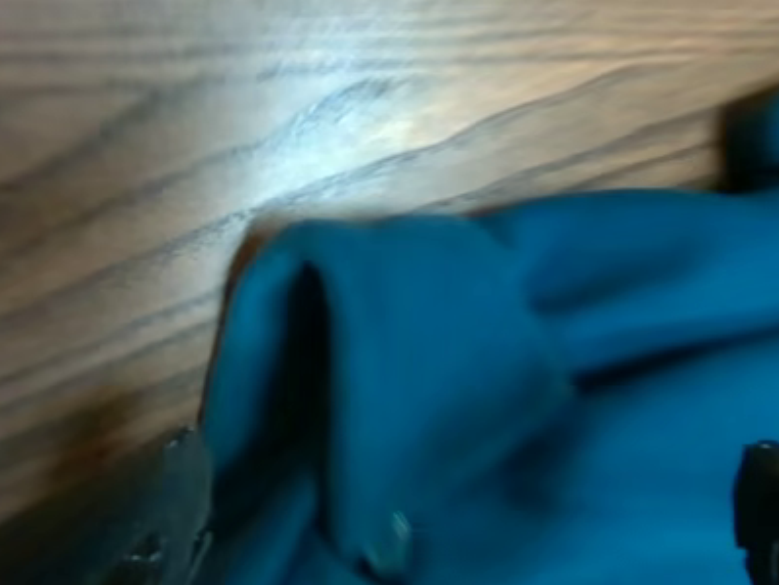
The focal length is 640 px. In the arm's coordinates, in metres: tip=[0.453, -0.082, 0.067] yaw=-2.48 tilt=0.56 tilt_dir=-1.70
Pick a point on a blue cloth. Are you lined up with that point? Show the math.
Blue cloth: at (504, 376)
Where the gripper would land: (408, 400)
Error right in the picture ≈ 0.023 m
Error up in the picture ≈ 0.001 m
Picture right, in the arm's axes = (cos(yaw), sin(yaw)) = (cos(-2.48), sin(-2.48)) = (-0.789, -0.614)
Picture up, in the arm's axes = (-sin(yaw), cos(yaw)) = (0.614, -0.789)
Move = error right · picture right + error up · picture up = 0.023 · (-0.789, -0.614) + 0.001 · (0.614, -0.789) = (-0.018, -0.015) m
Goal = tip + move = (0.453, -0.082) + (-0.018, -0.015) = (0.435, -0.097) m
Distance to move = √((-0.018)² + (-0.015)²) = 0.023 m
Lined up (within 0.02 m)? 0.023 ≥ 0.02, so no
